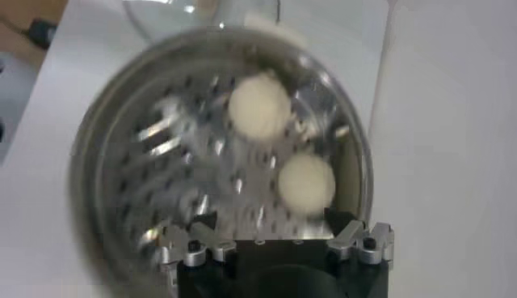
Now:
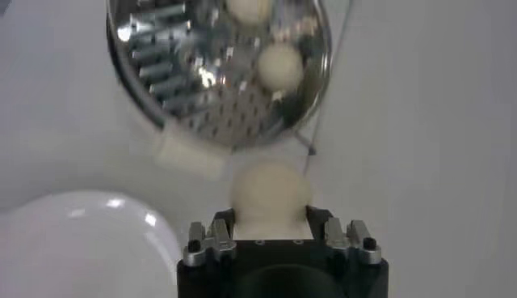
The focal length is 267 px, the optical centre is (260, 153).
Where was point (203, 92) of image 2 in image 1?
hidden
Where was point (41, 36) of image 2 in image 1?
[44, 172]
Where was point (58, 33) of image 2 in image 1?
[60, 165]
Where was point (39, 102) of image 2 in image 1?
[46, 245]
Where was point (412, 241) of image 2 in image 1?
out of view
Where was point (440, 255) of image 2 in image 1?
out of view
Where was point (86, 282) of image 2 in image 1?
out of view
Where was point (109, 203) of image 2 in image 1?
out of view
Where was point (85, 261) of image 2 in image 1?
out of view
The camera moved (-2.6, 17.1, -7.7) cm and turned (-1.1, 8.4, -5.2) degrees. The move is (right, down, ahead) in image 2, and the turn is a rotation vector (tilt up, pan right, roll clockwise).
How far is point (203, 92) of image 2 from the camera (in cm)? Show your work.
In image 1: hidden, so can't triangulate
Depth by eye ≈ 37.6 cm
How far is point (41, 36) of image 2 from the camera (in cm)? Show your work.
In image 1: (44, 172)
Lens distortion: small
Corrected for the turn = (44, 172) rotated by (1.1, -8.4, 5.2) degrees = (-31, 145)
Disparity in y = 145 - 36 = 109 px
Pixels from centre = 145 - 153 = -8 px
Depth = (focal length * move down - pixels from centre * move ahead) / disparity = (267 * 17.1 - (-8) * (-7.7)) / 109 = (4565.7 - 61.6) / 109 = 4504.1 / 109 = 41.3 cm
